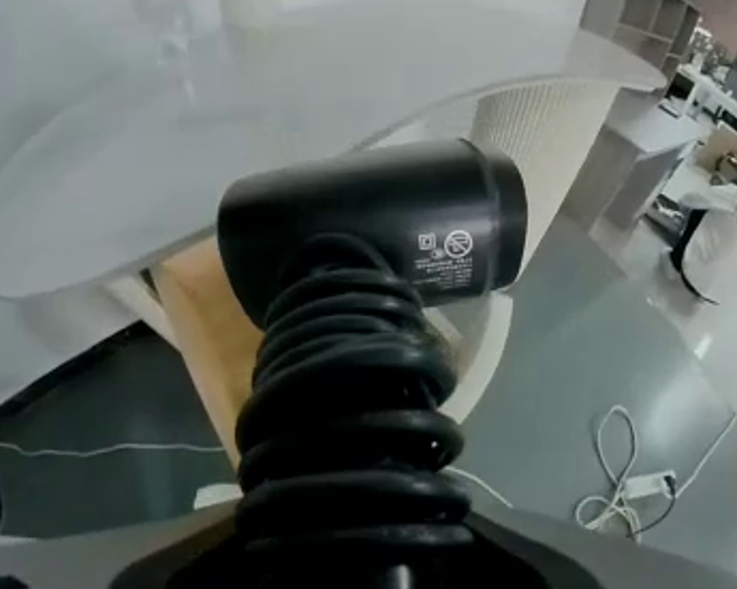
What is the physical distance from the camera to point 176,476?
0.677 m

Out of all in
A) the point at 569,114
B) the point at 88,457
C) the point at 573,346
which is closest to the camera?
the point at 569,114

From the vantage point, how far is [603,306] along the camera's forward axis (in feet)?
3.471

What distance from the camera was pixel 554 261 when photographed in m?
1.172

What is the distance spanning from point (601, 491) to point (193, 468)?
3.716 ft

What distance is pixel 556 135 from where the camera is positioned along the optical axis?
584 mm

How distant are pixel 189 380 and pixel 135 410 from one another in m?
0.191

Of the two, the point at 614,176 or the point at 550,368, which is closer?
the point at 550,368

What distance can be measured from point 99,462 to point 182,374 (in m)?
0.368

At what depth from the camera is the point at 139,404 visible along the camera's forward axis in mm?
786

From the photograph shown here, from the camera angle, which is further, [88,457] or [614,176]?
[614,176]

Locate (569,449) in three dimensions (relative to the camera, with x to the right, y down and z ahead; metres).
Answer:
(0.579, 0.425, 0.764)

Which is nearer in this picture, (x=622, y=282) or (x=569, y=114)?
(x=569, y=114)

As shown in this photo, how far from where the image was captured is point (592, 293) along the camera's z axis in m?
1.092

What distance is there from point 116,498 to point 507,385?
1163 millimetres

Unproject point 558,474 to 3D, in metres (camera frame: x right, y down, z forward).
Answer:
(0.530, 0.481, 0.723)

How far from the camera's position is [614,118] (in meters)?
1.037

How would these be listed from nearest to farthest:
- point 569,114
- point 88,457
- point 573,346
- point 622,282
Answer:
point 569,114
point 88,457
point 573,346
point 622,282

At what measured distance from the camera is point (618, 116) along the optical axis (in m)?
1.055

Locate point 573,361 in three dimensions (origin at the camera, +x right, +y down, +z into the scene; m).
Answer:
(0.663, 0.200, 0.922)

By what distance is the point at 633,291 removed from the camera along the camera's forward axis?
1115 mm

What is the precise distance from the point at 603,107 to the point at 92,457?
4.949 ft

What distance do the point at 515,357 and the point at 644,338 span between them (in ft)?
1.904
